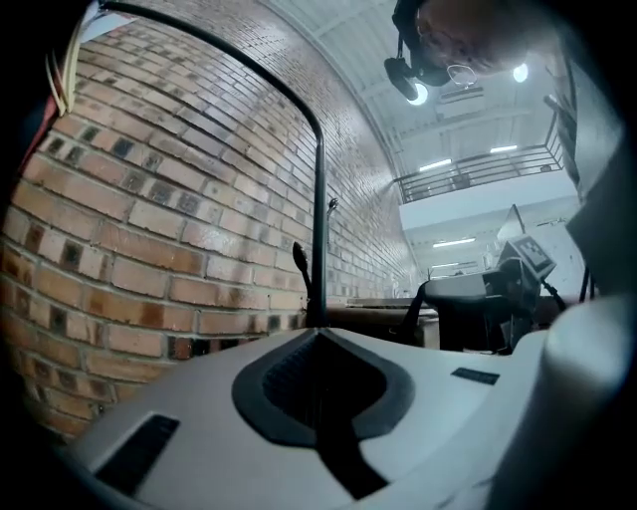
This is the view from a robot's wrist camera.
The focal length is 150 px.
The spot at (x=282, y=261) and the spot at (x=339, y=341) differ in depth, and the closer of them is the spot at (x=339, y=341).
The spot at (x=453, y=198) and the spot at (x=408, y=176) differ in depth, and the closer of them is the spot at (x=453, y=198).
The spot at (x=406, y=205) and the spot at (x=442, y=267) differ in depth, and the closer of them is the spot at (x=406, y=205).
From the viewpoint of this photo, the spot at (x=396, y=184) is 3.76 metres away.
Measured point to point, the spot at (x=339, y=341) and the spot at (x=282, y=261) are 0.40 metres apart.
